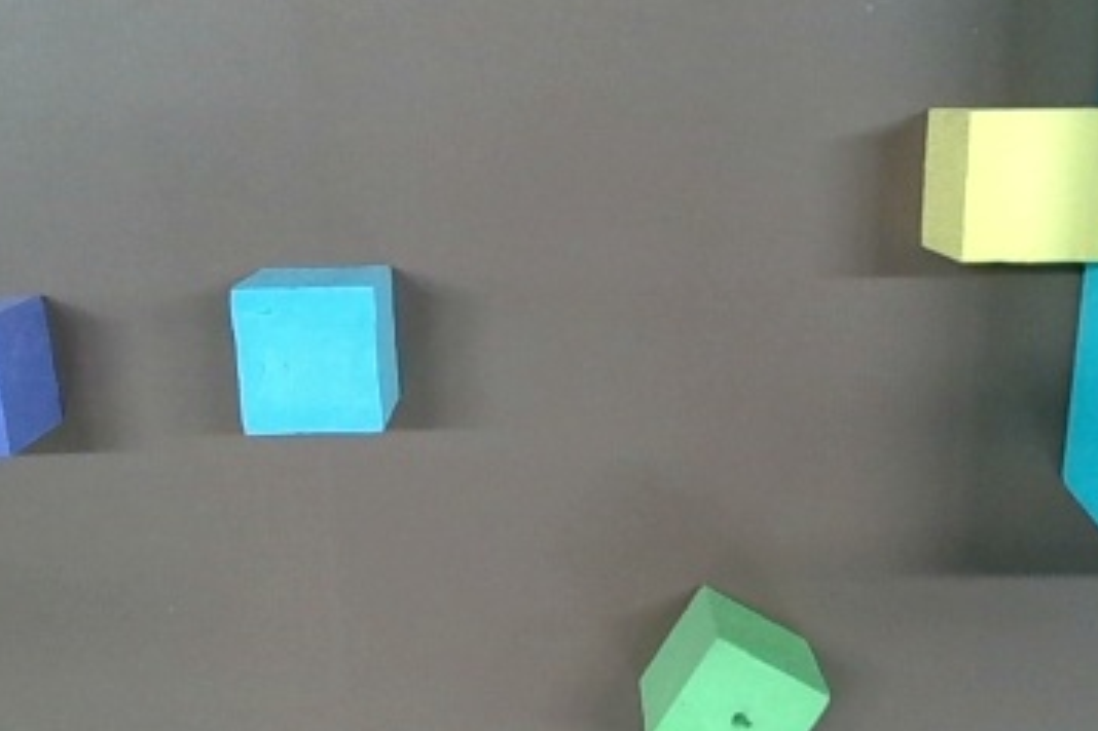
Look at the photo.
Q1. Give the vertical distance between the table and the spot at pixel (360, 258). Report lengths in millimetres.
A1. 0 millimetres

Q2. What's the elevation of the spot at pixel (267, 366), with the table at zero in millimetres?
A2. 61 millimetres

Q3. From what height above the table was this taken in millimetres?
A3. 538 millimetres

